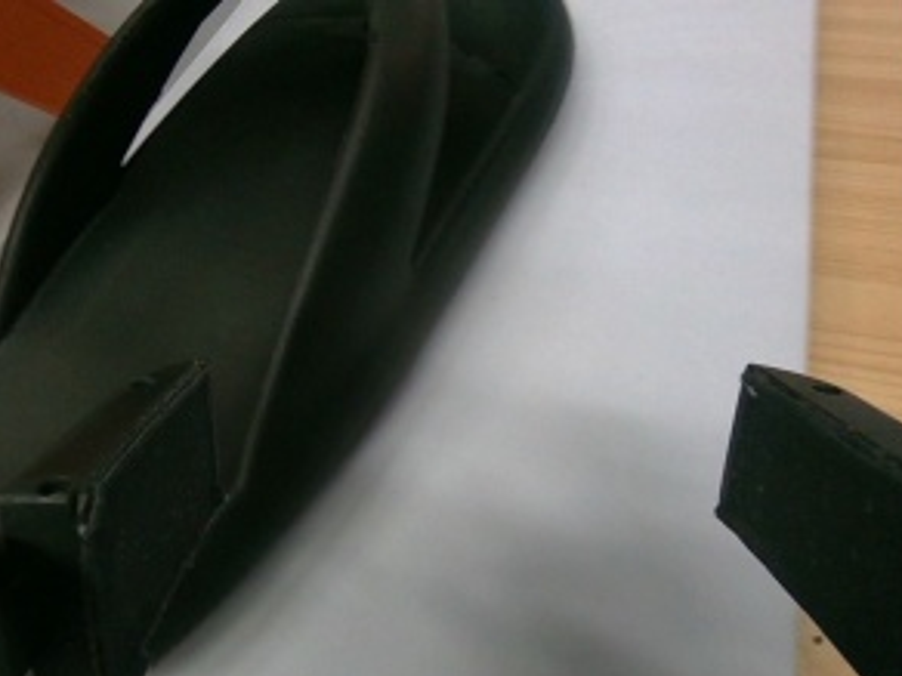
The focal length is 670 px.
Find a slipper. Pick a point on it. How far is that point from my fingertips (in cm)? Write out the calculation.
Where the fingertips would meet: pixel (456, 409), depth ≈ 11.2 cm
Slipper: pixel (230, 270), depth ≈ 17.2 cm
Forward = object depth - fingertip depth = 17.2 - 11.2 = 6.0 cm
Right of the fingertips ≈ -5.3 cm
Down from the fingertips ≈ -3.2 cm
Straight-line distance = √(forward² + right² + down²) = √(6.0² + (-5.3)² + (-3.2)²) = 8.6 cm
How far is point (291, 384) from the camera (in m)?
0.14
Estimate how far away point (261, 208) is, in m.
0.18
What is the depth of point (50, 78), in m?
0.20
